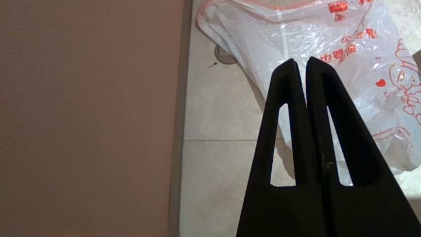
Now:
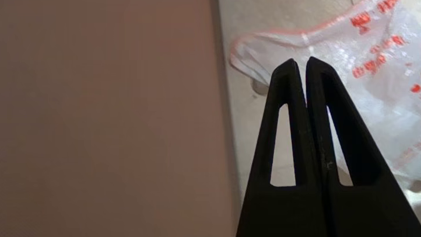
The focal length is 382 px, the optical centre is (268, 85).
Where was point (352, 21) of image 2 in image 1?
[329, 7]
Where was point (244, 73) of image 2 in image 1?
[208, 37]
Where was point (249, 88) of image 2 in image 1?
[211, 53]
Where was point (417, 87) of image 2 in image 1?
[382, 81]
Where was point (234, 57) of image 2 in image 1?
[201, 18]
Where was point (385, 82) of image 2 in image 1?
[351, 72]
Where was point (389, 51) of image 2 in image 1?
[361, 41]
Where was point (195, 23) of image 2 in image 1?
out of view
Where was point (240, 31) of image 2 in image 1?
out of view
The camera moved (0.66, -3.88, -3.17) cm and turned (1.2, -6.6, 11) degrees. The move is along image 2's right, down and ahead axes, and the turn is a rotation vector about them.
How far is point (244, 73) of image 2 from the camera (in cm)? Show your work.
Match in image 1: (208, 37)
Lens distortion: small
Corrected for the turn = (208, 37) rotated by (-1.2, 6.6, -11) degrees = (245, 54)
Shift in y = 54 - 73 = -19 px
Pixels from centre = 54 - 85 = -31 px
Depth = (focal length × move down - pixels from centre × move ahead) / shift = (382 × (-3.88) - (-31) × (-3.17)) / (-19) = (-1482.16 - 98.27) / (-19) = -1580.43 / (-19) = 83.2 cm
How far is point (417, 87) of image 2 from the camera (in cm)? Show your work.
Match in image 1: (382, 81)
Lens distortion: small
Corrected for the turn = (382, 81) rotated by (-1.2, 6.6, -11) degrees = (429, 62)
Shift in y = 62 - 87 = -25 px
Pixels from centre = 62 - 85 = -23 px
Depth = (focal length × move down - pixels from centre × move ahead) / shift = (382 × (-3.88) - (-23) × (-3.17)) / (-25) = (-1482.16 - 72.91) / (-25) = -1555.07 / (-25) = 62.2 cm
